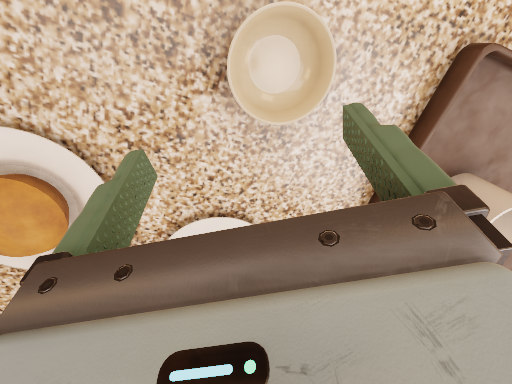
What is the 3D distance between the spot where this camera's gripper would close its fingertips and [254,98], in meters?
0.170

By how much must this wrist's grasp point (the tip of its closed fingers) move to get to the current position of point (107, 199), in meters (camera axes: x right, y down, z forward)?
(-0.058, 0.031, -0.034)

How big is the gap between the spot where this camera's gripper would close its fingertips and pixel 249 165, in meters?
0.208

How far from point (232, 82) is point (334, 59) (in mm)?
104

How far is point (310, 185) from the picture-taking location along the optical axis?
38.9 cm

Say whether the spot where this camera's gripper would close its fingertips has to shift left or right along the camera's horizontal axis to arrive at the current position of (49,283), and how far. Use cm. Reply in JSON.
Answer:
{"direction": "left", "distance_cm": 4.5}

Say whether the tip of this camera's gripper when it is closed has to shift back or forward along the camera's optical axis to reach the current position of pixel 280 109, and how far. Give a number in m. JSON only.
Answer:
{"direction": "forward", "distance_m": 0.155}

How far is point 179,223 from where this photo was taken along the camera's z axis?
1.274ft

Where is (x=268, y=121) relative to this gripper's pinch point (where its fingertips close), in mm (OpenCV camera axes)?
(21, -48, 135)

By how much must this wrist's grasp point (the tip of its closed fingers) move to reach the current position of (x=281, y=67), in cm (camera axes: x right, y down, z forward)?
(3.6, -11.1, 14.5)

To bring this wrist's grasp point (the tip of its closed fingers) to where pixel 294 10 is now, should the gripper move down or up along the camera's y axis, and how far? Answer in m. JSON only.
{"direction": "up", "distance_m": 0.140}

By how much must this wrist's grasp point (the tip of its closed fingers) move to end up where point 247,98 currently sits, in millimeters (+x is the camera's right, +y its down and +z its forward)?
(-2, -76, 143)

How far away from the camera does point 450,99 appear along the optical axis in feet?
1.041

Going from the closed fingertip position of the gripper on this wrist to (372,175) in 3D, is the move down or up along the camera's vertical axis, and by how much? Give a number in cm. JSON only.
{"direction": "down", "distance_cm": 2.1}

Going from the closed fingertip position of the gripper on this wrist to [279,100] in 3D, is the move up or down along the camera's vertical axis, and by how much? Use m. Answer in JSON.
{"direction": "up", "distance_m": 0.079}

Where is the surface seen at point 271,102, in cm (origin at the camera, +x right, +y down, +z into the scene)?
(1.8, -10.4, 30.7)

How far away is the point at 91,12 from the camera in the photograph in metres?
0.252

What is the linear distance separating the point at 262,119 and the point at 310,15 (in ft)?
0.339

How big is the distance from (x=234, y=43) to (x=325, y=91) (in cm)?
10.4

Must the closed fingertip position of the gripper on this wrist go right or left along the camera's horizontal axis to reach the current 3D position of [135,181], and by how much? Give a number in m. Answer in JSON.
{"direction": "left", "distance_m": 0.054}
